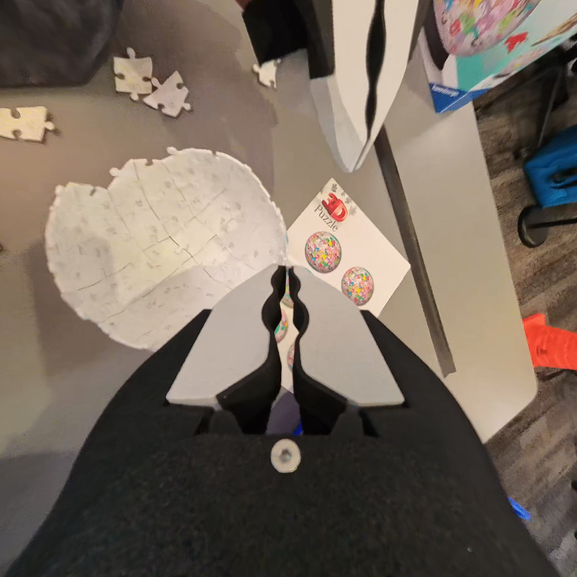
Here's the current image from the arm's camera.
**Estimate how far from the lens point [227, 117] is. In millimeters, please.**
~229 millimeters

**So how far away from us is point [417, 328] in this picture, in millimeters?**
~315 millimeters

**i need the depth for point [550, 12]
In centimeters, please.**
~20.5 centimeters

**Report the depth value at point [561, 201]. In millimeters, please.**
~1335 millimeters

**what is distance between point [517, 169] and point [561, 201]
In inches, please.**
~11.4 inches

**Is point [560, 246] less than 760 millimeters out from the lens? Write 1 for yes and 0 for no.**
0

